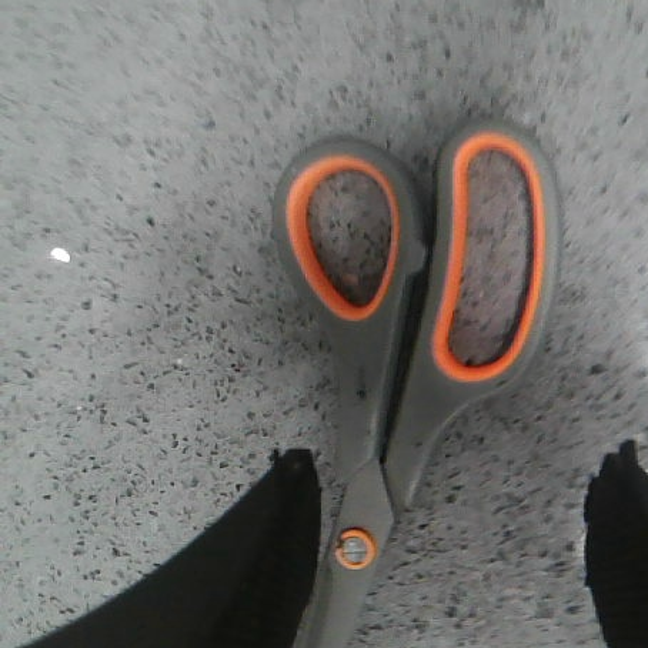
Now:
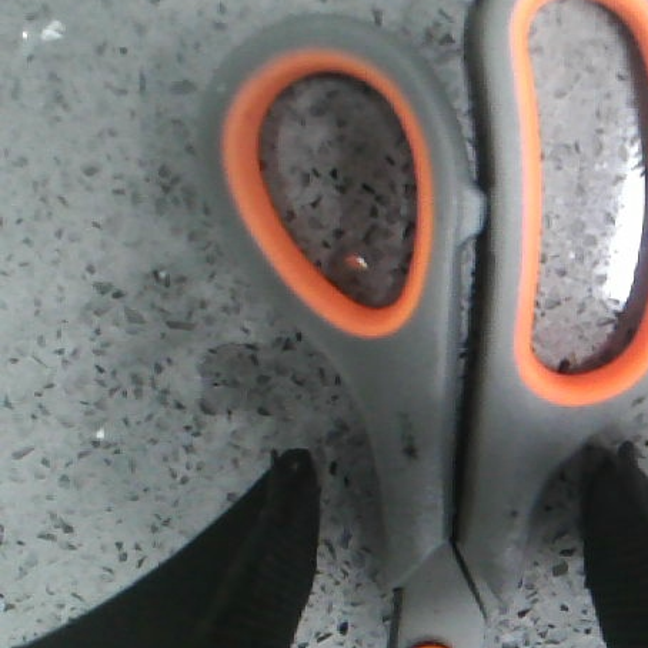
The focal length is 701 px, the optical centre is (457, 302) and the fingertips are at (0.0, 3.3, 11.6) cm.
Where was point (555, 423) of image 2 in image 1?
[450, 391]
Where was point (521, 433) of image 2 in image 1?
[429, 393]
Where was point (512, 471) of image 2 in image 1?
[421, 417]
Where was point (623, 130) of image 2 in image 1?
[519, 227]
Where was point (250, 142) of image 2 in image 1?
[304, 200]
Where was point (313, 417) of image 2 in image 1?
[310, 371]
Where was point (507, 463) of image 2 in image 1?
[419, 411]
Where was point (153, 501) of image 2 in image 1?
[201, 410]
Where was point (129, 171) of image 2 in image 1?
[233, 207]
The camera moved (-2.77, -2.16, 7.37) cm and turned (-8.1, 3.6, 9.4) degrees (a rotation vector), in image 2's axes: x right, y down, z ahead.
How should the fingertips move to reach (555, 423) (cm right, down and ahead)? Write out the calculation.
Match in image 1: (450, 391)
Lens distortion: small
Without the rotation = (450, 391) rotated by (8.1, -3.6, -9.4) degrees = (413, 295)
Disparity in x = 413 - 555 = -142 px
Pixels from centre = 413 - 457 = -44 px
Depth = (focal length * move right - pixels from centre * move ahead) / disparity = (701 * (-2.77) - (-44) * 7.37) / (-142) = (-1941.77 - (-324.28)) / (-142) = -1617.49 / (-142) = 11.4 cm
Right of the camera = (x - centre x) * depth / focal length = (555 - 457) * 11.4 / 701 = 1.6 cm
Down from the camera = (y - centre y) * depth / focal length = (423 - 302) * 11.4 / 701 = 2.0 cm
From the fingertips = (right, down, depth) - fingertips = (1.6, 2.0, 11.4) - (0.0, 3.3, 11.6) = (1.6, -1.3, -0.2) cm
Would closing now pinch that exact spot? maybe
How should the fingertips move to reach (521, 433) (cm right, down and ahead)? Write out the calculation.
Match in image 1: (429, 393)
Lens distortion: small
Without the rotation = (429, 393) rotated by (8.1, -3.6, -9.4) degrees = (392, 301)
Disparity in y = 301 - 433 = -132 px
Pixels from centre = 301 - 302 = -1 px
Depth = (focal length * move down - pixels from centre * move ahead) / disparity = (701 * (-2.16) - (-1) * 7.37) / (-132) = (-1514.16 - (-7.37)) / (-132) = -1506.79 / (-132) = 11.4 cm
Right of the camera = (x - centre x) * depth / focal length = (521 - 457) * 11.4 / 701 = 1.0 cm
Down from the camera = (y - centre y) * depth / focal length = (433 - 302) * 11.4 / 701 = 2.1 cm
From the fingertips = (right, down, depth) - fingertips = (1.0, 2.1, 11.4) - (0.0, 3.3, 11.6) = (1.0, -1.2, -0.2) cm
Would closing now pinch that exact spot? maybe
